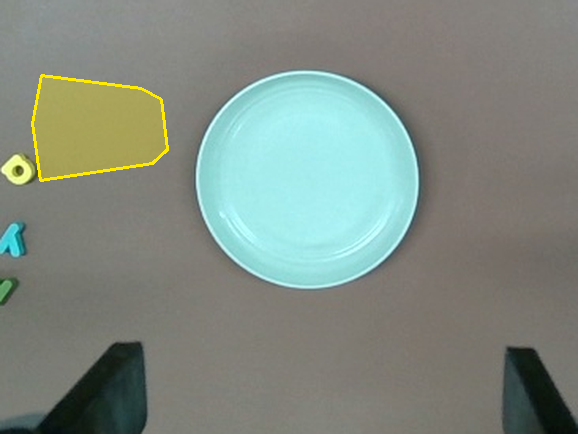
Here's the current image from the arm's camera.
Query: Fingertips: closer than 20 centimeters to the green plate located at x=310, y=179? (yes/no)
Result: No
